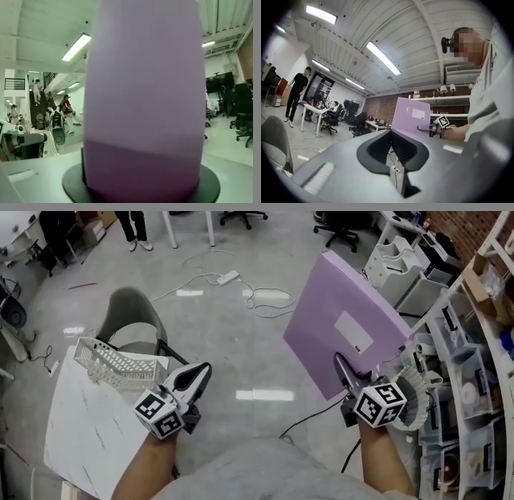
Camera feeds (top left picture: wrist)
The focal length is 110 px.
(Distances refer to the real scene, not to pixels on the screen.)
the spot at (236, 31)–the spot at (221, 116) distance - 3.17 m
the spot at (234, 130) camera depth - 1.90 m
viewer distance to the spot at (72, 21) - 1.74 m
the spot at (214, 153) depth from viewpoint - 1.50 m
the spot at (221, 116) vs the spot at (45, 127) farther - The spot at (221, 116)
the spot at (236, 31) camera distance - 1.88 m
